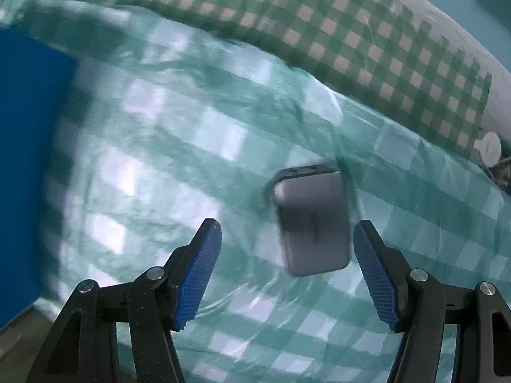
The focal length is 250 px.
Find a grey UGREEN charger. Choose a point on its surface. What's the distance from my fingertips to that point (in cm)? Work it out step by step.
Where the fingertips would meet: pixel (288, 230), depth: about 12.9 cm
Grey UGREEN charger: pixel (309, 196), depth: about 14.5 cm
Forward = object depth - fingertip depth = 14.5 - 12.9 = 1.6 cm
Right of the fingertips: about 1.2 cm
Down from the fingertips: about -1.6 cm
Distance = sqrt(forward^2 + right^2 + down^2) = sqrt(1.6^2 + 1.2^2 + (-1.6)^2) = 2.6 cm
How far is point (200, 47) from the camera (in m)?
0.168
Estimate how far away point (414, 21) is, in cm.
49.5
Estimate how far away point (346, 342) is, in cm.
19.5
